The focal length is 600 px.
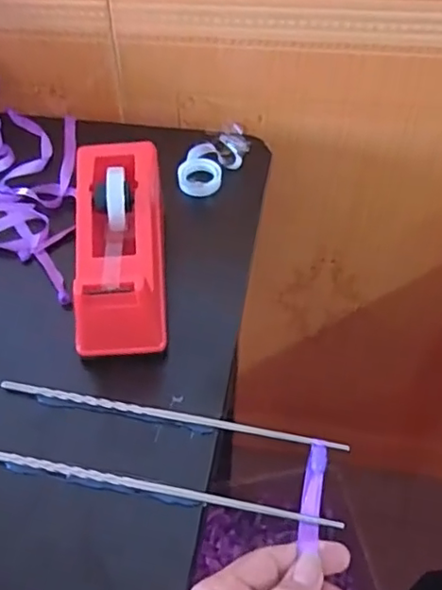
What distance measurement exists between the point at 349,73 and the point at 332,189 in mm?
127

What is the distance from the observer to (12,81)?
23.74 inches

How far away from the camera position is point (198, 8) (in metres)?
0.53

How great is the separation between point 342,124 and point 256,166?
11.3cm

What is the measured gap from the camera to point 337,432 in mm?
999

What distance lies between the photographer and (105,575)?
12.43 inches

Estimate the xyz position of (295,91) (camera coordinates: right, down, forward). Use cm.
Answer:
(6.7, -18.7, 57.3)

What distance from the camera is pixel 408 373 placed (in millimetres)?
930

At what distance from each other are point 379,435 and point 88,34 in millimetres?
766

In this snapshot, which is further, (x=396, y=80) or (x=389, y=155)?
(x=389, y=155)

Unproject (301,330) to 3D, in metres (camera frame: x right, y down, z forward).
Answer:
(0.112, 0.051, 0.856)

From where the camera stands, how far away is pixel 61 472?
353 millimetres

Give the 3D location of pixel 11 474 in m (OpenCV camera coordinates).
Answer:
(-0.127, 0.109, 0.352)

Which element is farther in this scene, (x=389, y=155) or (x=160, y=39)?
(x=389, y=155)

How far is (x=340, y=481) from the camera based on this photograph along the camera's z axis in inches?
39.81

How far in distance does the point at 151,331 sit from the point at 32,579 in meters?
0.16

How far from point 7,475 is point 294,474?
0.72 meters

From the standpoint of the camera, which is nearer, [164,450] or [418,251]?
[164,450]

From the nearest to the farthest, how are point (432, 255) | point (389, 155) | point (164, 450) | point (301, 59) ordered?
point (164, 450) < point (301, 59) < point (389, 155) < point (432, 255)

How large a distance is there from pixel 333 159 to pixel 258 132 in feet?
0.27

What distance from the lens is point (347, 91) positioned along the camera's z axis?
1.858 feet

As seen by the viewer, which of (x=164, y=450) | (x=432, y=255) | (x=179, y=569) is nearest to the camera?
(x=179, y=569)

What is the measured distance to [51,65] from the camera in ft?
1.93
